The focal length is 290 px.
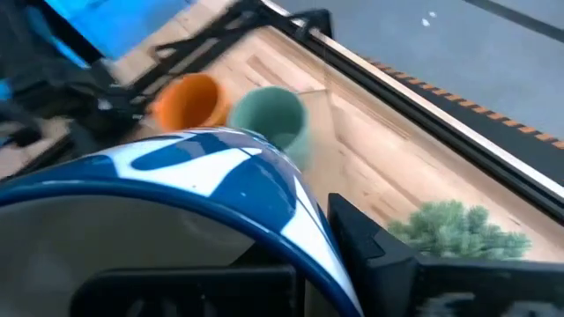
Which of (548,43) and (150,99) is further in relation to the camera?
(548,43)

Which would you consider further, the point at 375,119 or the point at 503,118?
the point at 503,118

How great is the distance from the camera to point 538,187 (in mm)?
340

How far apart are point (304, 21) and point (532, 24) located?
156.1cm

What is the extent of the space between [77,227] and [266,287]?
0.082 meters

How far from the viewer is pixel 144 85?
549mm

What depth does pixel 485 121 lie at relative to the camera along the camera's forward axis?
1.259m

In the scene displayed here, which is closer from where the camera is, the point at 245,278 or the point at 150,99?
the point at 245,278

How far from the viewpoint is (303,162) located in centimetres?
35.8

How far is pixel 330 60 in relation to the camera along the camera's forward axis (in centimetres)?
49.0

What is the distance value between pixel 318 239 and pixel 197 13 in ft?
2.221

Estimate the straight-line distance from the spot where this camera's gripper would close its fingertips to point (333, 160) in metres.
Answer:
0.271

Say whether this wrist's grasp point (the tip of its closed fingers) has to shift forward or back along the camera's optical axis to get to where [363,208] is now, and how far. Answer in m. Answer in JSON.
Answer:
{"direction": "forward", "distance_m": 0.278}

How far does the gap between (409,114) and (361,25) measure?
1436 mm

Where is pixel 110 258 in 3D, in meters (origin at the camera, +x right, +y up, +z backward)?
(-0.064, -0.036, -0.102)

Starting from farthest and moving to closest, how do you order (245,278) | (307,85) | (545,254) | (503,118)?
(503,118)
(307,85)
(545,254)
(245,278)

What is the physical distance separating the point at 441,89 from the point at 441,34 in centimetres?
35.6

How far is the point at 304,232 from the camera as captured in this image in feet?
0.207

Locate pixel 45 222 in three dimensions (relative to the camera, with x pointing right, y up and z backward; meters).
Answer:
(-0.065, -0.017, -0.076)

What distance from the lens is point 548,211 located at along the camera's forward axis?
340 millimetres

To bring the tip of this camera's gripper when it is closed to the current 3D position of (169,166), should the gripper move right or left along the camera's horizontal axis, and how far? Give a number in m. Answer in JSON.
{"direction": "left", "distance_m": 0.037}

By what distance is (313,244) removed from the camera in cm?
6.1

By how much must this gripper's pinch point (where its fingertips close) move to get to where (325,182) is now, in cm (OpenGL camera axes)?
(3.8, -1.3, -25.6)

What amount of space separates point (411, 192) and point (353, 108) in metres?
0.155

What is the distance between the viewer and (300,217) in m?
0.070

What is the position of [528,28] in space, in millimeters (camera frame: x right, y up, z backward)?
(1206, 650, -1415)

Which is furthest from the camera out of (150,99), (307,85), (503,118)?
(503,118)
